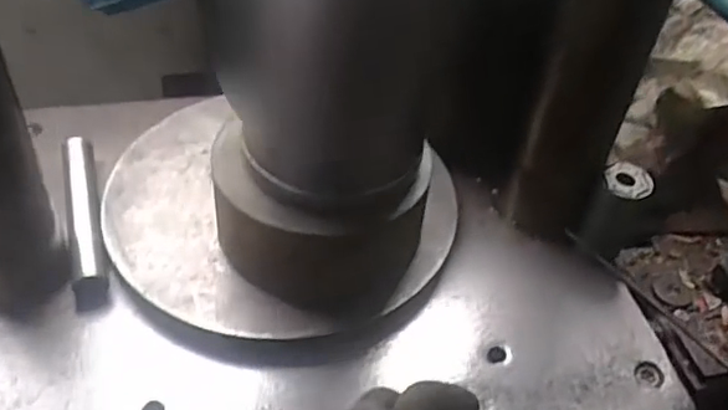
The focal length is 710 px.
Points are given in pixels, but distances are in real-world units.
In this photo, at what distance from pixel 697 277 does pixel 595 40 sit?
307 millimetres

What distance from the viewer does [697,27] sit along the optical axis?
735 mm

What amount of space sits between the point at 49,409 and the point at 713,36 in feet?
2.265

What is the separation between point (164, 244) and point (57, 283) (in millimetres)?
75

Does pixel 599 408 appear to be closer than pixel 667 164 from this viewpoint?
Yes

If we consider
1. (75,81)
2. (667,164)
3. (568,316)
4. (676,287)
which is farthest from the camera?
(75,81)

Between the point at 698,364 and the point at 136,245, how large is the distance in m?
0.467

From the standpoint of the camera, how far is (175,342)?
47.6cm

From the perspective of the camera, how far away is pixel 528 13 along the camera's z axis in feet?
1.946

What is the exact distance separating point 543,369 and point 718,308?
0.790 feet

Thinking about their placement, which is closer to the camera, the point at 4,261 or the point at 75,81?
the point at 4,261

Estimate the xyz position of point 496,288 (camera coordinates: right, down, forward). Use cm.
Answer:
(9.6, 6.1, 51.8)

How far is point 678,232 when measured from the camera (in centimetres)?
71.3

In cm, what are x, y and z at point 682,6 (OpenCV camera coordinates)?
(32.8, -20.4, 73.2)

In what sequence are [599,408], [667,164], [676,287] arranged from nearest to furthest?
[599,408], [676,287], [667,164]

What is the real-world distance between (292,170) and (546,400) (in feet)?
0.770

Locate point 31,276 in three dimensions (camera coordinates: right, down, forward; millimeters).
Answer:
(-223, 48, 477)

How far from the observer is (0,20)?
946mm

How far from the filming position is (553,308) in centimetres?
51.1

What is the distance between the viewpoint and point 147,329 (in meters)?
0.482

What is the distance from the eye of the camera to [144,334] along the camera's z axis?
479mm

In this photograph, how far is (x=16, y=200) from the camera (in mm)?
450

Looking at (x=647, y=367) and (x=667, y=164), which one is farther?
(x=667, y=164)
